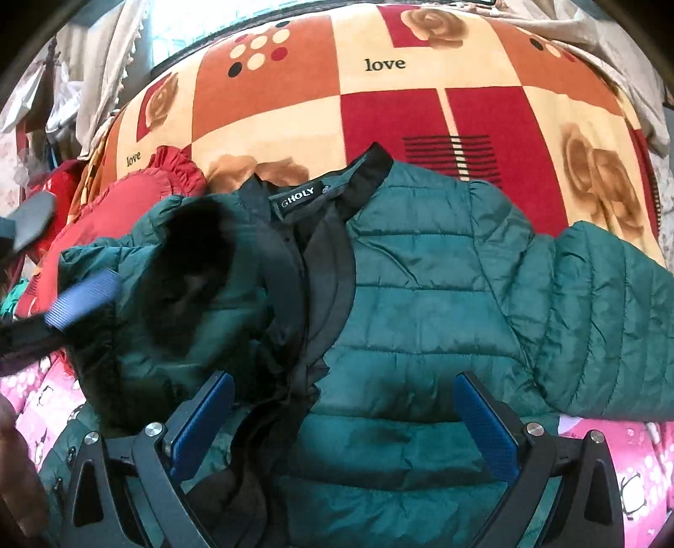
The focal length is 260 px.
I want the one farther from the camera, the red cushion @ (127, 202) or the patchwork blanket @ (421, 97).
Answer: red cushion
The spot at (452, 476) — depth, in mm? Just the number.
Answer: 120
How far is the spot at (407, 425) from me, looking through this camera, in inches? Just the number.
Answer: 6.0
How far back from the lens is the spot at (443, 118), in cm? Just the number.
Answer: 24.6
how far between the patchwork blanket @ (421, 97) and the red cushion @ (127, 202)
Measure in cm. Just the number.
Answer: 45.5
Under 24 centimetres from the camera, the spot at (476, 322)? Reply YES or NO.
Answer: YES
